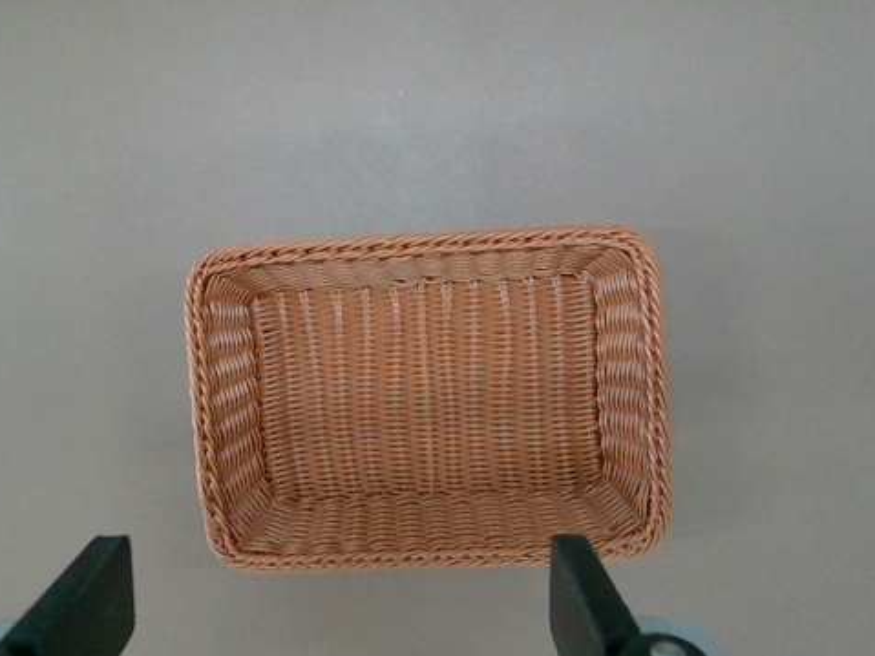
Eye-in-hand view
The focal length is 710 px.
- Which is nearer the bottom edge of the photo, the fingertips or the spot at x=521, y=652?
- The spot at x=521, y=652 is nearer the bottom of the photo than the fingertips.
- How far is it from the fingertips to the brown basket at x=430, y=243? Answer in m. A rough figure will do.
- The brown basket at x=430, y=243 is 0.37 m away.
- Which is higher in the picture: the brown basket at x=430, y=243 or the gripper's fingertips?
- In the picture, the brown basket at x=430, y=243 appears higher than the gripper's fingertips.
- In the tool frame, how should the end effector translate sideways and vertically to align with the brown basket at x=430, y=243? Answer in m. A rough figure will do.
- Move the gripper 0.04 m to the right and 0.06 m up.
